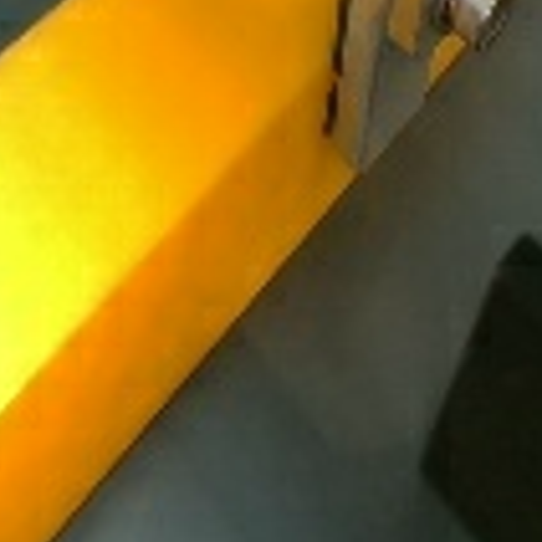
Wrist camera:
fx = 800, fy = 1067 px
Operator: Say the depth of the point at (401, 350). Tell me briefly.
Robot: Maybe 14.8 cm.
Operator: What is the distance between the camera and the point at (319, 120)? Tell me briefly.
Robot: It's roughly 13.2 cm from the lens.
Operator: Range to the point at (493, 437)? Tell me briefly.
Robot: About 11.6 cm from the camera.
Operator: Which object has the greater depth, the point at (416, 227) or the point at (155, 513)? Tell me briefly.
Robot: The point at (416, 227) is more distant.
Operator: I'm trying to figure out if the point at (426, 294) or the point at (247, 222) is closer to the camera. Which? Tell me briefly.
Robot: That would be the point at (247, 222).
